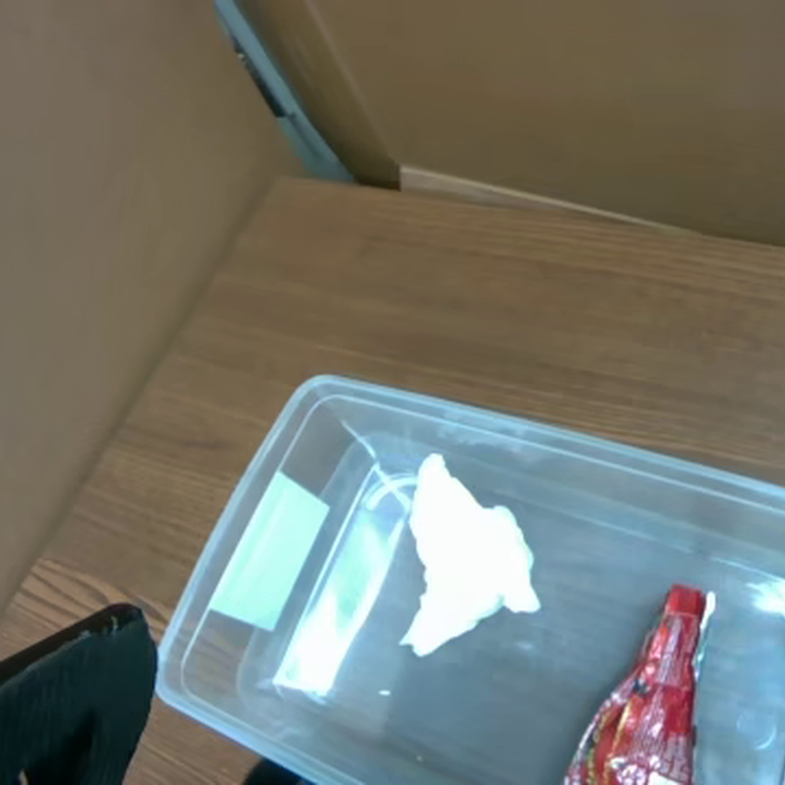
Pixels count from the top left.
**What is the forward (approach-axis) distance from the jaw tips to the white tissue wad, in centimetres? Digits only.**
24.6

**What is the forward (approach-axis) distance from the jaw tips to the red snack wrapper, in centimetres? Digits only.**
16.2

**The red snack wrapper sideways from the fingers: how far, in centimetres?**
right 6.9

**Tell me whether the white tissue wad sits left of the fingers.**
yes

